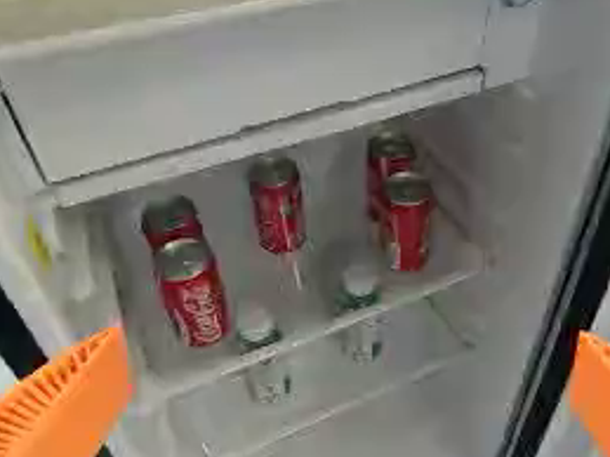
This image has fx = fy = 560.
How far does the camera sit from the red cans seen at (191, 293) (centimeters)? Approximately 53 cm
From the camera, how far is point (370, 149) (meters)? Approximately 0.64 m
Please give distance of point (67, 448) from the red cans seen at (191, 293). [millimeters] Approximately 381 mm
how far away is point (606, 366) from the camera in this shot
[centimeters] Approximately 15 cm
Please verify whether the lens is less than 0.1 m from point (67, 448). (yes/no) No
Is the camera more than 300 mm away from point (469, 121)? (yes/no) Yes
